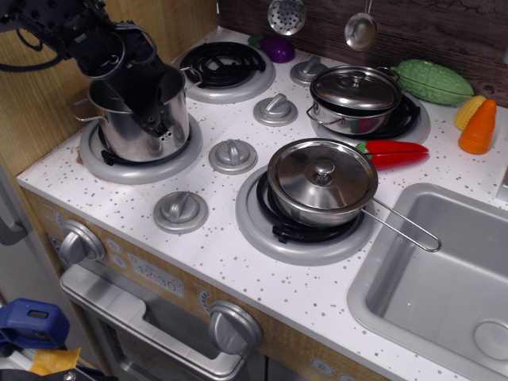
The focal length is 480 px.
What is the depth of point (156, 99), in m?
0.398
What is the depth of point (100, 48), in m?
0.350
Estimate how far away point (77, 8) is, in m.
0.302
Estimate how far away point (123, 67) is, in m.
0.376
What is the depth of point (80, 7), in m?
0.303
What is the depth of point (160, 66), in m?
0.400
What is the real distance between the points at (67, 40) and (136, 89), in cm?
7.8
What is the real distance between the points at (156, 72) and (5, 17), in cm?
14.6
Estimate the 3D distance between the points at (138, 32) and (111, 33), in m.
0.022
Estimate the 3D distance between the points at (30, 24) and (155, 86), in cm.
12.2
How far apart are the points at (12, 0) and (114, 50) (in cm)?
10.8
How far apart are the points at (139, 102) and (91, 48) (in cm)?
6.5
